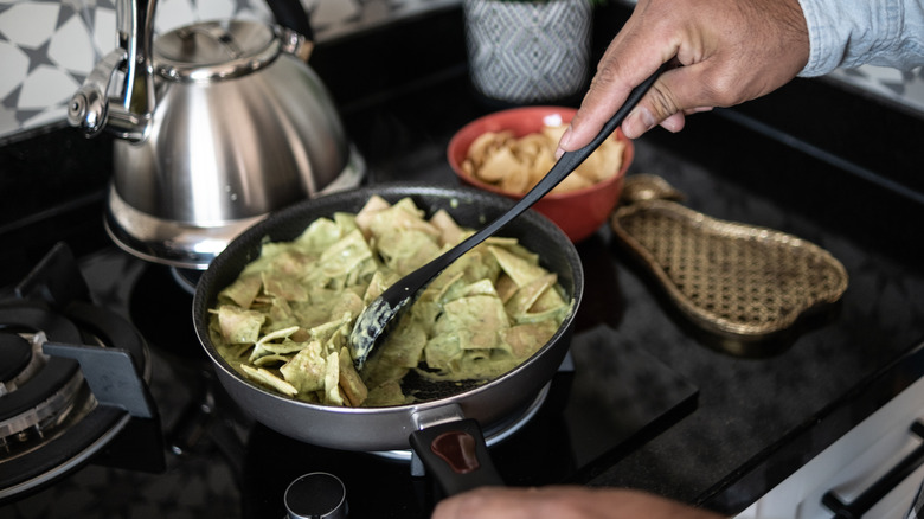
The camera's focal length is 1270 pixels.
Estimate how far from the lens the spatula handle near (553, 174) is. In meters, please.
Around 0.837 m.
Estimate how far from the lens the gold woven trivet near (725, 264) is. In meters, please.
Around 1.029 m.
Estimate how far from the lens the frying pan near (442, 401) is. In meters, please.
Around 0.765 m.
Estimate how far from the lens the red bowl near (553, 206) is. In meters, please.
Around 1.001 m.
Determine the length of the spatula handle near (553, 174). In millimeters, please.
Around 203 mm long.
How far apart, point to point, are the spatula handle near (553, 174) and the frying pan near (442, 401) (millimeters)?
Just about 175 mm.
